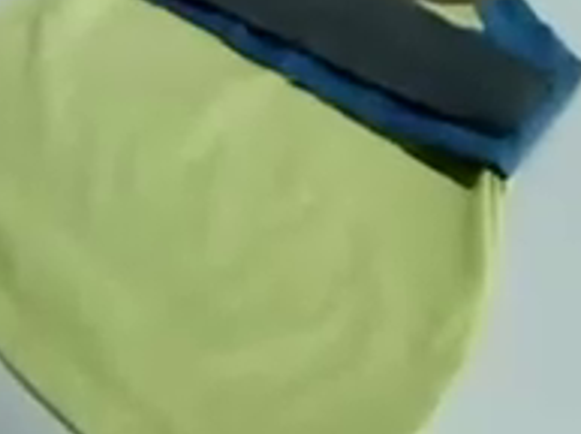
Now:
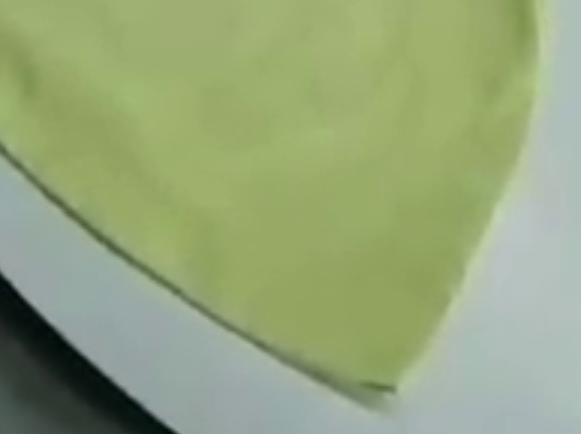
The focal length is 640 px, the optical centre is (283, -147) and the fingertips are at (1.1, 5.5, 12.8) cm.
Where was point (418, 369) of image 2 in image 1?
out of view
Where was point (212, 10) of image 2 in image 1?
[181, 222]
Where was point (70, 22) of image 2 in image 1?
[46, 215]
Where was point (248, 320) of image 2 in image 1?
out of view
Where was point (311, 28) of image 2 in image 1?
[272, 250]
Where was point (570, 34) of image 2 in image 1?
[517, 268]
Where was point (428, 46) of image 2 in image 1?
[380, 277]
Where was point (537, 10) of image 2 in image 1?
[488, 247]
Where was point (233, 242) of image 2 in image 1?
out of view
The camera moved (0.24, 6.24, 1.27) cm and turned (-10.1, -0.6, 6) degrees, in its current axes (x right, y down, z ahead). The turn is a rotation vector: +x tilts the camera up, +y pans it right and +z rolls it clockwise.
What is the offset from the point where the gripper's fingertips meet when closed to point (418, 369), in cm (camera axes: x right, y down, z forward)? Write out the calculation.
In image 1: out of view, so can't triangulate
Depth by eye: about 15.7 cm
Right of the camera: about 4.5 cm
Down from the camera: about 17.1 cm
Offset = (right, down, depth) - fingertips = (4.5, 17.1, 15.7) - (1.1, 5.5, 12.8) = (3.4, 11.6, 2.9) cm
Is that point where the fingertips would close? no
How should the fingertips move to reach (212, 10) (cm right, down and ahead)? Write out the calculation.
In image 1: (181, 222)
Lens distortion: too large to triangulate
Depth by eye: about 29.5 cm
Right of the camera: about -3.4 cm
Down from the camera: about 7.4 cm
Offset = (right, down, depth) - fingertips = (-3.4, 7.4, 29.5) - (1.1, 5.5, 12.8) = (-4.5, 1.9, 16.7) cm
Is that point where the fingertips would close? no
